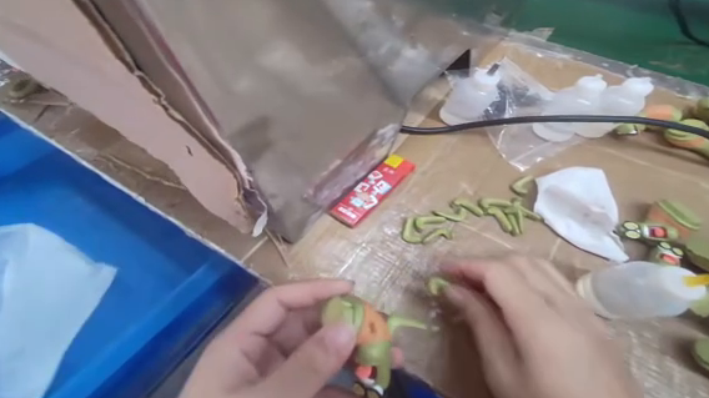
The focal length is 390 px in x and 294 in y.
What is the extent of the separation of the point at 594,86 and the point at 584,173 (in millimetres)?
100

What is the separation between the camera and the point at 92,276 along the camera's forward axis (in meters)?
0.485

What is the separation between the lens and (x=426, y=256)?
0.325 meters

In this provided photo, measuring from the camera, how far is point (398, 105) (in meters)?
0.290

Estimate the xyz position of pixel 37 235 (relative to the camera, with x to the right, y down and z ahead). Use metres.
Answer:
(-0.409, 0.058, 0.539)

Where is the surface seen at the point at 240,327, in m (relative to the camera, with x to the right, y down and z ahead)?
(-0.057, 0.079, 0.230)

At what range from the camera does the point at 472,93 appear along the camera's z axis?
1.032 feet

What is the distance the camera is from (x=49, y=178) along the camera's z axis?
23.59 inches

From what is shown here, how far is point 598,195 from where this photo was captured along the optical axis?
1.115 feet

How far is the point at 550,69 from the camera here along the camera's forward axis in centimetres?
40.4

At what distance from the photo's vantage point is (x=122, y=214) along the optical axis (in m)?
0.544

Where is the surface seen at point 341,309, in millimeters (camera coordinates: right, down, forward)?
(-7, 68, 229)

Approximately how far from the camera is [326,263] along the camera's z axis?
1.057 feet
